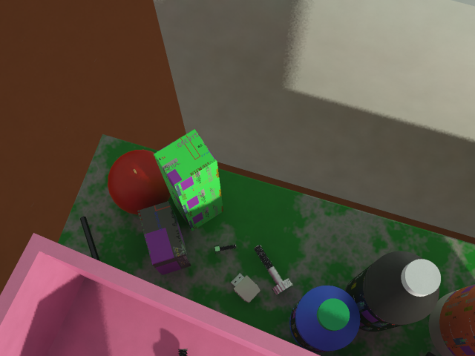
What is the depth value of the bottle at pixel (325, 320)?
1) 22.1 in
2) 14.3 in

1)

Report the depth value at the box at pixel (164, 238).
1) 25.2 in
2) 47.4 in
3) 13.4 in
4) 7.1 in

1)

How much distance separates the camera from the bolt at pixel (273, 273)?
1) 27.2 in
2) 44.0 in

1)

